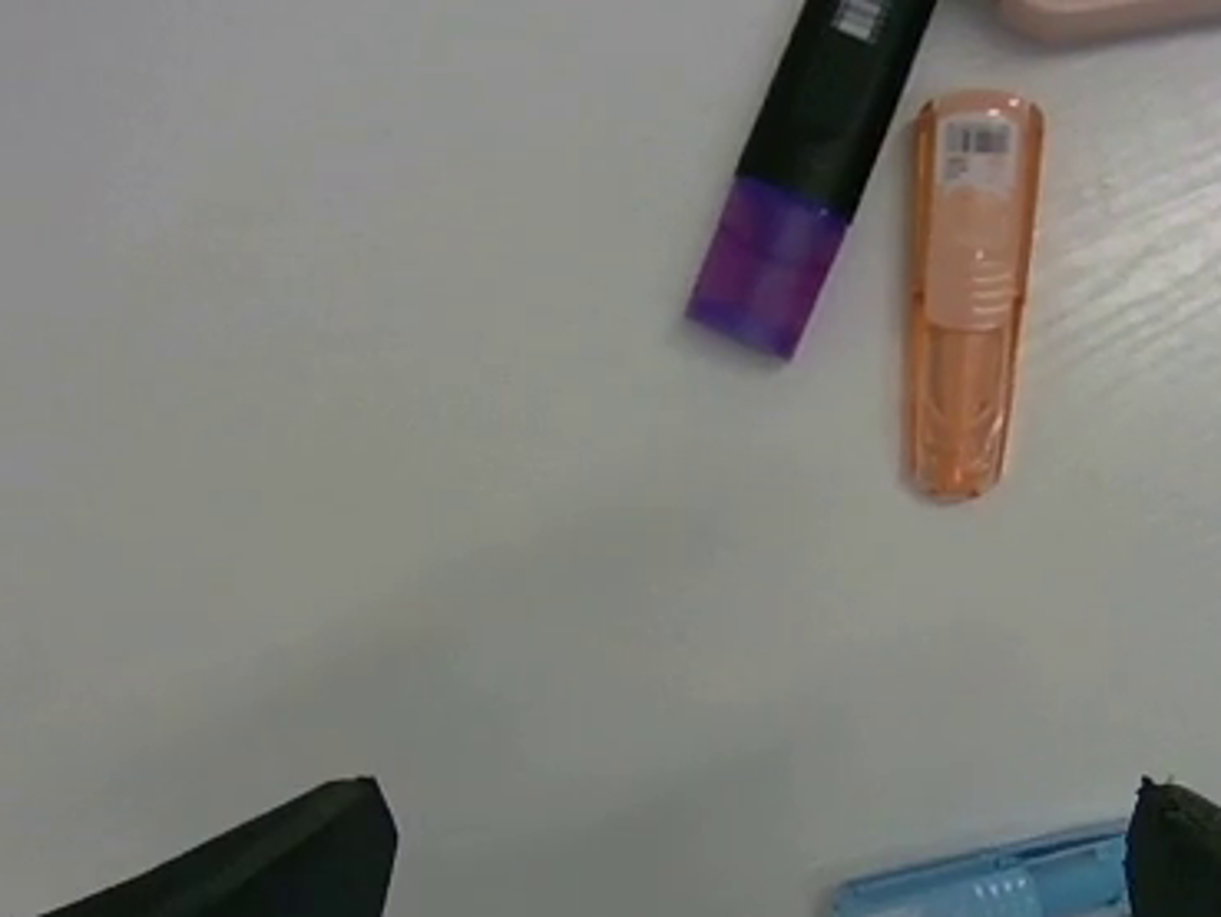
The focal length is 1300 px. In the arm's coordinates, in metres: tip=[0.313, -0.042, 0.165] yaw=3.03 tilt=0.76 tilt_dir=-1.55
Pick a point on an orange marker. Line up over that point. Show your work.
Orange marker: pixel (977, 137)
Going straight down, the gripper lands at: (852, 652)
Offset right in the image ≈ 0.028 m
Offset up in the image ≈ 0.110 m
Image right, in the arm's axes = (cos(yaw), sin(yaw)) = (cos(3.03), sin(3.03)) = (-0.994, 0.111)
Image up, in the arm's axes = (-sin(yaw), cos(yaw)) = (-0.111, -0.994)
Move = offset right × image right + offset up × image up = 0.028 × (-0.994, 0.111) + 0.110 × (-0.111, -0.994) = (-0.040, -0.106) m
Goal = tip + move = (0.313, -0.042) + (-0.040, -0.106) = (0.273, -0.148) m
Length of the move = √((-0.040)² + (-0.106)²) = 0.113 m
Lined up to begin with (within 0.02 m)? 0.113 ≥ 0.02, so no
